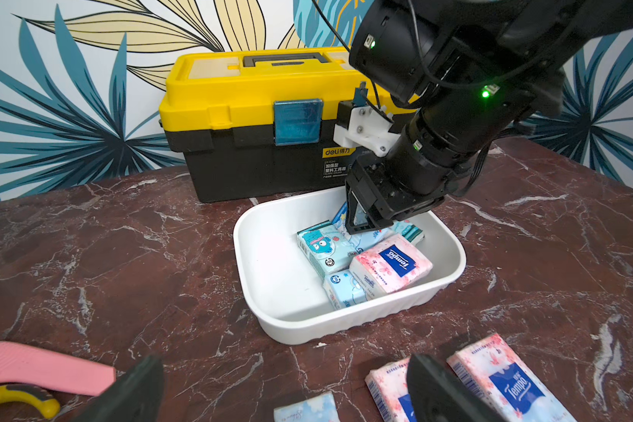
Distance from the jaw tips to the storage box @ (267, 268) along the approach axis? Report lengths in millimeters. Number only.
215
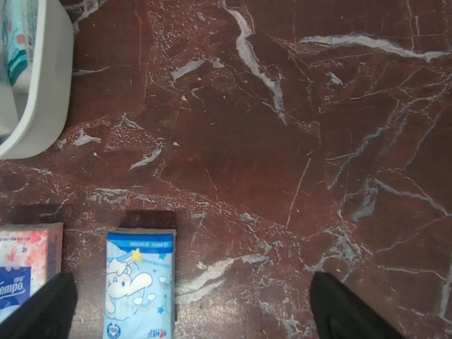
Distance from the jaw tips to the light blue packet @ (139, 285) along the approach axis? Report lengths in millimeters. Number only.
62
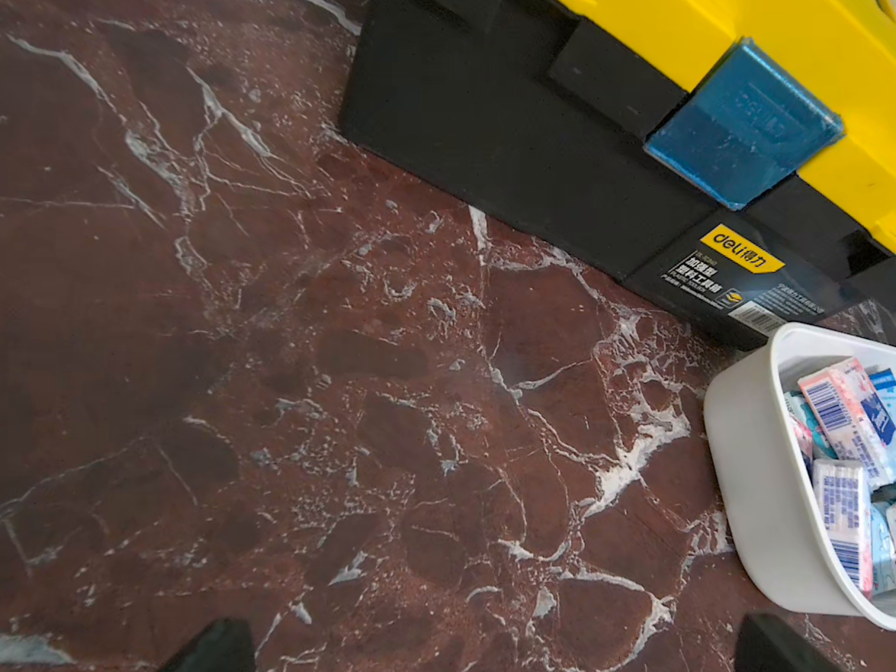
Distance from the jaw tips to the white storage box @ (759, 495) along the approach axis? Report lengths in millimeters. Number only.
163
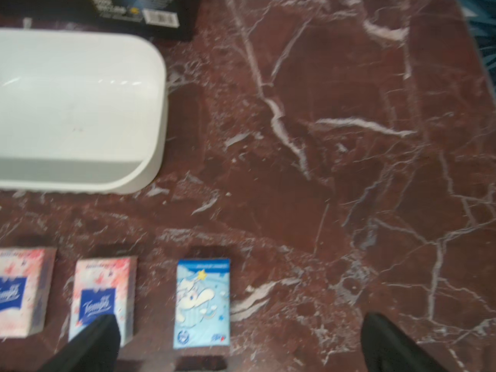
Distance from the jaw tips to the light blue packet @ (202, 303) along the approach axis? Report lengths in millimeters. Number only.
111
